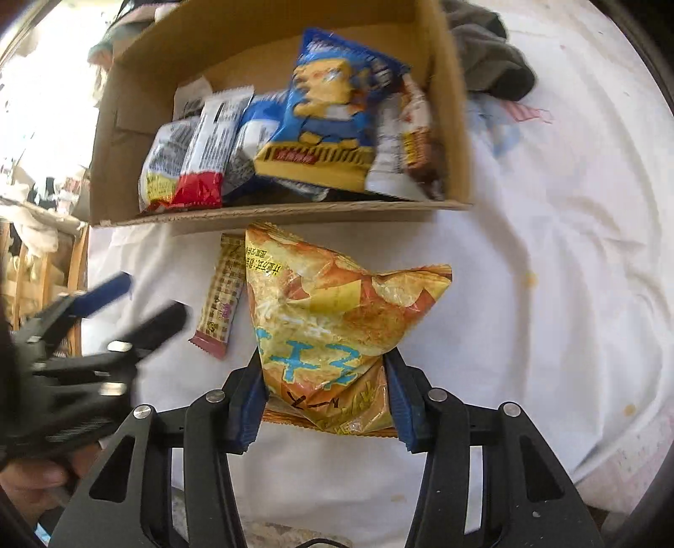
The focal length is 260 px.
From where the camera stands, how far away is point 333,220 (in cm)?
17.9

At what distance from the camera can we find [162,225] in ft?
0.770

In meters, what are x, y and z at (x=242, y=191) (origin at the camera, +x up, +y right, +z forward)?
(0.061, -0.058, 0.165)

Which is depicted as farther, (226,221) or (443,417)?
(226,221)

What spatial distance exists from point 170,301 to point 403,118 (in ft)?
0.785

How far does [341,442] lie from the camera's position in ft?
0.482

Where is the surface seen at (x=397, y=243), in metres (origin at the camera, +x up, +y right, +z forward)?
(0.024, 0.046, 0.165)

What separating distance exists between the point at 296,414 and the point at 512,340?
0.136 m

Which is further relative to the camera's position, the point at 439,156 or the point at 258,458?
the point at 258,458

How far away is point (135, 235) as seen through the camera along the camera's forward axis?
247 millimetres

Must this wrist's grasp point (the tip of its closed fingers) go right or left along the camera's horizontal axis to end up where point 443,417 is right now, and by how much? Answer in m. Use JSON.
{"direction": "right", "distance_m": 0.033}

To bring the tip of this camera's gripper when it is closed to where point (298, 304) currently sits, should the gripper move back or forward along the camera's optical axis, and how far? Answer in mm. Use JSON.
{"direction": "back", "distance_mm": 42}

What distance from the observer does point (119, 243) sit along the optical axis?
254mm

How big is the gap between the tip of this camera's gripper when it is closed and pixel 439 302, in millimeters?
76

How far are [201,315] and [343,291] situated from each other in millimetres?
153

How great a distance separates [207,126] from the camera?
14.5 cm

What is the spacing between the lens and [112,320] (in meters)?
0.240

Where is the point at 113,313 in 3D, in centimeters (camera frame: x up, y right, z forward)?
(-4.2, -26.4, 24.1)

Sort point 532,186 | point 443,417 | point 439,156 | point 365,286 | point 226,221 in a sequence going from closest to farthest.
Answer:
point 443,417, point 365,286, point 439,156, point 532,186, point 226,221

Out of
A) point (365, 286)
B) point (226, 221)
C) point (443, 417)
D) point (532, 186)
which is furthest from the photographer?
point (226, 221)

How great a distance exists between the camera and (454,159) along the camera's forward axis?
9.7 cm

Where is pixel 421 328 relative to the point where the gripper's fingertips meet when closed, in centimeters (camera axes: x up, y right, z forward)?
(0.7, 5.7, 2.2)

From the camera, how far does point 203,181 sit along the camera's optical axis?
5.57 inches

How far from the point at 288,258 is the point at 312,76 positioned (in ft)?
0.304

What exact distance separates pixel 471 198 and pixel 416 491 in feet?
0.594

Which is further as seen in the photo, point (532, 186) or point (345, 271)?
point (532, 186)

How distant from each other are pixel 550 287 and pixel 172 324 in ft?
0.760
